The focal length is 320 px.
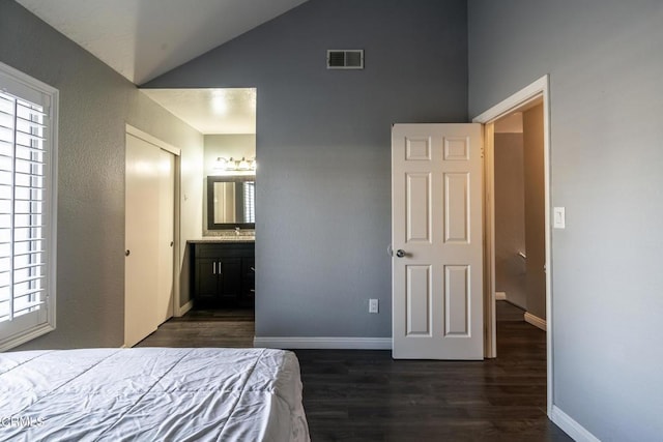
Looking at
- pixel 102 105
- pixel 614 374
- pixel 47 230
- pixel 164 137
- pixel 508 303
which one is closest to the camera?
pixel 614 374

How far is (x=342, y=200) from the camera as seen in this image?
2996 mm

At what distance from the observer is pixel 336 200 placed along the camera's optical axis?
300cm

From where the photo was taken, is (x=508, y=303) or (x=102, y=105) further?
(x=508, y=303)

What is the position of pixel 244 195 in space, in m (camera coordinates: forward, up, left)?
(4.68, 0.38, 1.26)

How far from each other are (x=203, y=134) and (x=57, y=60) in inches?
99.2

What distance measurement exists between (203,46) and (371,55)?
153 centimetres

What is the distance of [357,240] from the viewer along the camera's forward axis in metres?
3.00

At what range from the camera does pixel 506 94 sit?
2391mm

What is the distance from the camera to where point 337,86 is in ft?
9.85

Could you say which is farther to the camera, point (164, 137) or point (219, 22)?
point (164, 137)

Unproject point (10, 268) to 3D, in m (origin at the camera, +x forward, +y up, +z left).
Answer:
(1.73, -0.26, 1.73)

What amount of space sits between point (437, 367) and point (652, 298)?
1610 millimetres

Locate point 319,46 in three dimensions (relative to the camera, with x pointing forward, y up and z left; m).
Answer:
(3.00, 1.64, 0.11)

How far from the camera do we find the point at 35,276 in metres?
1.91

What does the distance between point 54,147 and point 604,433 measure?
3.50m

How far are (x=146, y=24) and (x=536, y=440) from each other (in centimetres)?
369

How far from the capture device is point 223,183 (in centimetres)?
464

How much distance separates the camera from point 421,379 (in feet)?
7.95

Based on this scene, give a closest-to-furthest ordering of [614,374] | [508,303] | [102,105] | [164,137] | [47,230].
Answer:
[614,374]
[47,230]
[102,105]
[164,137]
[508,303]

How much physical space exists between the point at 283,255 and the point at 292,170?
0.80 metres

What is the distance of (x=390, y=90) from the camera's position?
300 centimetres
